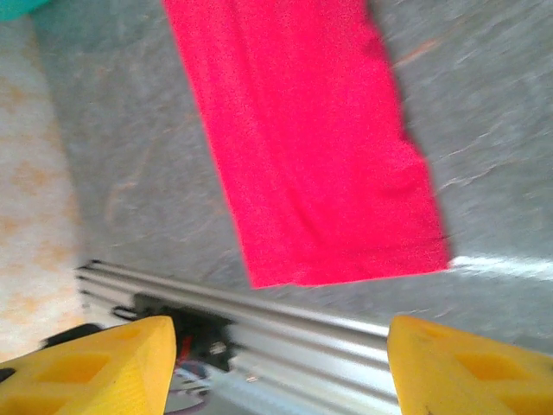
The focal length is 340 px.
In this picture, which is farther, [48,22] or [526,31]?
[48,22]

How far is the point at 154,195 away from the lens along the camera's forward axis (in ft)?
1.373

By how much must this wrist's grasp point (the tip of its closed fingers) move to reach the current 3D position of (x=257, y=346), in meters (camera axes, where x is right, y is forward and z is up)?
(-0.024, 0.271, -0.118)

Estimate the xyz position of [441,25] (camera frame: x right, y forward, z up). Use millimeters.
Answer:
(94, 195, 104)

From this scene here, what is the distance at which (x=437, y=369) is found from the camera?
6.6 centimetres

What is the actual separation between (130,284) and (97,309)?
166mm

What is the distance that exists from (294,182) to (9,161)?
547mm

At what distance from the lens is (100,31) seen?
406mm

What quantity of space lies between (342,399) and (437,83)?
27.4 cm

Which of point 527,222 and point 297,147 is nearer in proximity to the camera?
point 527,222

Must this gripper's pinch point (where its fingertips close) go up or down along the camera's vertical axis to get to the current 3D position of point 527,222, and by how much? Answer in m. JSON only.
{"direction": "up", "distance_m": 0.025}

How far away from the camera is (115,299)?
560mm

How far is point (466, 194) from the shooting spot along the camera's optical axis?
208mm

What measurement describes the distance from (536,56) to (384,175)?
10.2cm

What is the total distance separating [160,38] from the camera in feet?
1.130

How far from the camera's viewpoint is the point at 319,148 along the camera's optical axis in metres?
0.258

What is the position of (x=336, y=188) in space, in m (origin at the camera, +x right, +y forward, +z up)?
(0.043, 0.257, 0.013)

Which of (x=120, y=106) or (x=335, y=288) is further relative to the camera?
(x=120, y=106)

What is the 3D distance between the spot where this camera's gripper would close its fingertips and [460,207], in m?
0.167

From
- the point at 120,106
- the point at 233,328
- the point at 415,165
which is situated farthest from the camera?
the point at 120,106

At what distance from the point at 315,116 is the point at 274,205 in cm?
8.7

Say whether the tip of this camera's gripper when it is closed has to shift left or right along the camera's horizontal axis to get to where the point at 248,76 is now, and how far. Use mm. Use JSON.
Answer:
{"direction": "left", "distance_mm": 27}

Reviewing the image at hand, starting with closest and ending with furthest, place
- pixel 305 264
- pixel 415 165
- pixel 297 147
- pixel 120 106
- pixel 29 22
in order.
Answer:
1. pixel 415 165
2. pixel 297 147
3. pixel 305 264
4. pixel 120 106
5. pixel 29 22

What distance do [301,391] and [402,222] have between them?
213 millimetres

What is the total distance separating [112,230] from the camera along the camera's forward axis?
50.8cm

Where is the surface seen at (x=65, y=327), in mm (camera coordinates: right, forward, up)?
(-403, 627, -230)

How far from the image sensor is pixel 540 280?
195 mm
